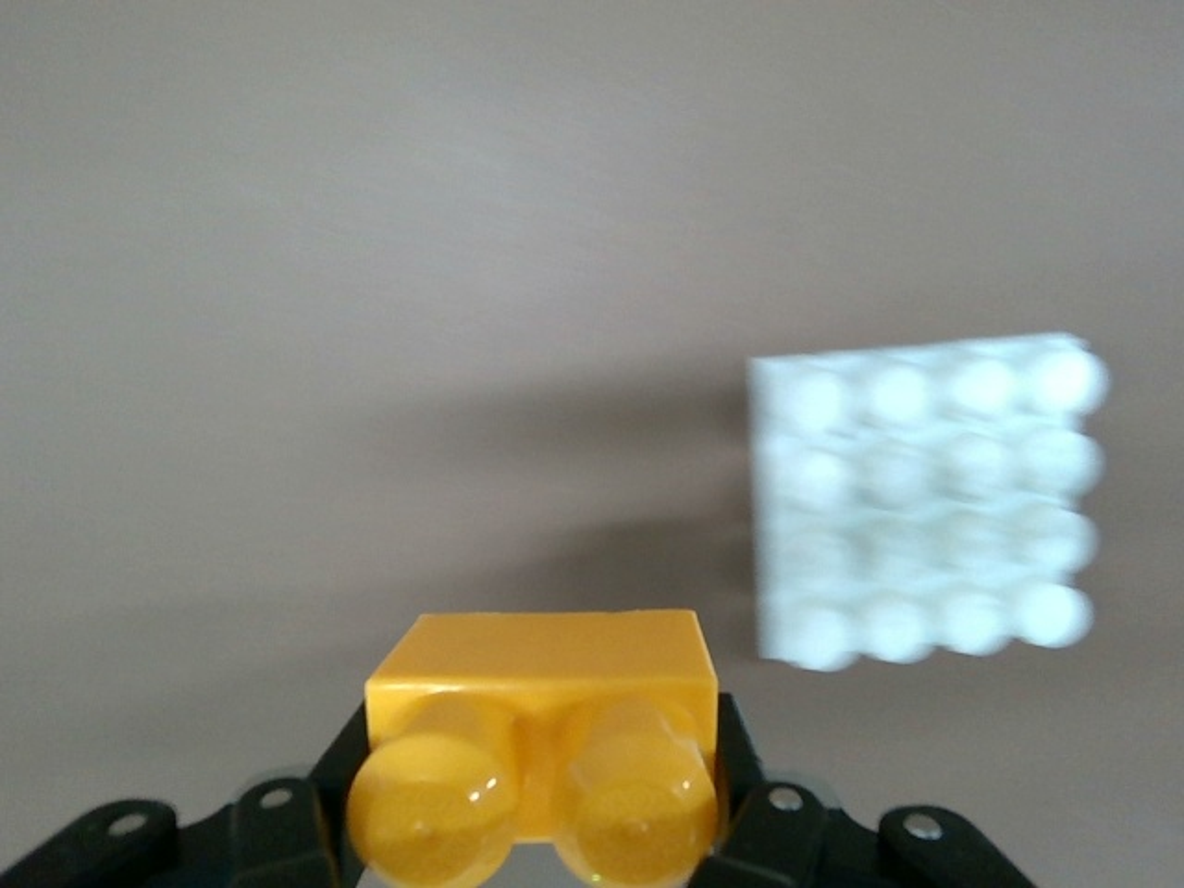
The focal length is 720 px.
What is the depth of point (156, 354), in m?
0.269
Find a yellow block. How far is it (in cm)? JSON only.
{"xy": [561, 729], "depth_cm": 12.5}
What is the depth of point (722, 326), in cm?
27.7
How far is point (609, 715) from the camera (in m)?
0.120
